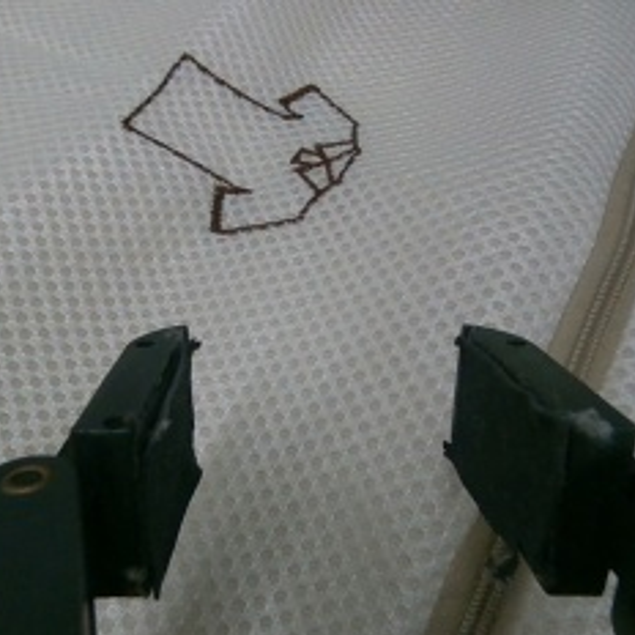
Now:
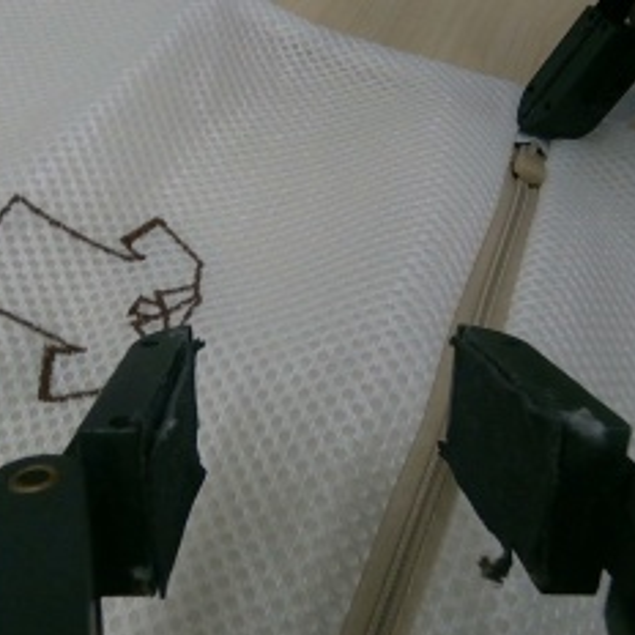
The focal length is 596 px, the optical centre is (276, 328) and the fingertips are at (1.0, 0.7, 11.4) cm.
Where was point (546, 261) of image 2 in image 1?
out of view
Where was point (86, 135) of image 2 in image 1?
[245, 5]
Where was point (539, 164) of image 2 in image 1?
out of view
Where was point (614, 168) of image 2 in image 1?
out of view
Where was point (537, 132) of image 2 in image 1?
out of view
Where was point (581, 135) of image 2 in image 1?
out of view
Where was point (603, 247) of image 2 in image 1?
out of view
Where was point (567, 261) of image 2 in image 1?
out of view
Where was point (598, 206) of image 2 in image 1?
out of view
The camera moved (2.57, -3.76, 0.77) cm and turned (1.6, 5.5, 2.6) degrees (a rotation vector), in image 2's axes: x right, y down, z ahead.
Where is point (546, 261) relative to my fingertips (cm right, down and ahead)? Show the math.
In image 1: out of view, so can't triangulate
Depth by eye ≈ 17.5 cm
Right of the camera = (x - centre x) * depth / focal length = (546 - 276) * 17.5 / 596 = 7.9 cm
Down from the camera = (y - centre y) * depth / focal length = (261 - 328) * 17.5 / 596 = -2.0 cm
From the fingertips = (right, down, depth) - fingertips = (7.9, -2.0, 17.5) - (1.0, 0.7, 11.4) = (6.9, -2.7, 6.1) cm
Between the fingers? no
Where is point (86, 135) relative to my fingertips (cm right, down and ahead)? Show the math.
In image 1: (245, 5)
Lens distortion: small
With the camera's turn undone = (245, 5) rotated by (-1.6, -5.5, -2.6) degrees = (174, 26)
Disparity in y = 26 - 135 = -109 px
Pixels from centre = 26 - 328 = -302 px
Depth = (focal length * move down - pixels from centre * move ahead) / disparity = (596 * (-3.76) - (-302) * 0.77) / (-109) = (-2240.96 - (-232.54)) / (-109) = -2008.42 / (-109) = 18.4 cm
Right of the camera = (x - centre x) * depth / focal length = (86 - 276) * 18.4 / 596 = -5.9 cm
Down from the camera = (y - centre y) * depth / focal length = (135 - 328) * 18.4 / 596 = -6.0 cm
From the fingertips = (right, down, depth) - fingertips = (-5.9, -6.0, 18.4) - (1.0, 0.7, 11.4) = (-6.9, -6.7, 7.0) cm
Between the fingers? no
